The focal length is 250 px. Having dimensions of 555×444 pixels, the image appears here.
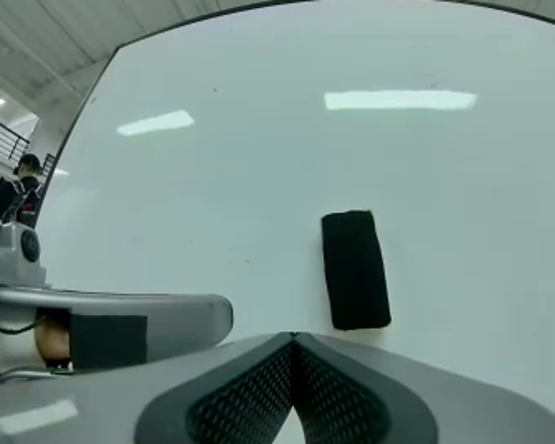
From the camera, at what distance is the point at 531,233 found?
0.613 ft

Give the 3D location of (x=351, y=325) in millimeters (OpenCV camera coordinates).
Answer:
(65, 94, 207)

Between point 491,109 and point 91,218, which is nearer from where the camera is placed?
point 491,109

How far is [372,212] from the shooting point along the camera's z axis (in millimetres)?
244

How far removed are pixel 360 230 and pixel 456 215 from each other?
107 mm

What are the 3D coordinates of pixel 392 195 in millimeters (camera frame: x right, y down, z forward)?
(119, -28, 242)

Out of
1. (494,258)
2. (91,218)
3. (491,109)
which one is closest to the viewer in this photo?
(494,258)

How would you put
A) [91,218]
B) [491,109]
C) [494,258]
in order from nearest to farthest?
1. [494,258]
2. [491,109]
3. [91,218]

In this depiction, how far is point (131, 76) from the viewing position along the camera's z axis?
1.457ft

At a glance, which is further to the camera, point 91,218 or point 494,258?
point 91,218

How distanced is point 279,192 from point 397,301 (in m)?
0.168

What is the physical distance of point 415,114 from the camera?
0.258 metres

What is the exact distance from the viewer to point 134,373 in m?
0.067

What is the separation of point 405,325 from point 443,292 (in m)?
0.049

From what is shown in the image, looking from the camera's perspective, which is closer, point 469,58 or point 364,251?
point 364,251

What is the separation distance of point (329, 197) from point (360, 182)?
0.038 m

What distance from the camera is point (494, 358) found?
6.74 inches

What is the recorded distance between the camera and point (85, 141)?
16.51 inches

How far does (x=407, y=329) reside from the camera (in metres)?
0.206

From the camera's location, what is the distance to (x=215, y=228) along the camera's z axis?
0.948 feet

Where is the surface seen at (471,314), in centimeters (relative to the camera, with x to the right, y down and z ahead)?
(18.4, 9.0, 19.0)

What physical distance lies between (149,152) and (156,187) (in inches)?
2.62

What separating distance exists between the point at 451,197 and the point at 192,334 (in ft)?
0.856
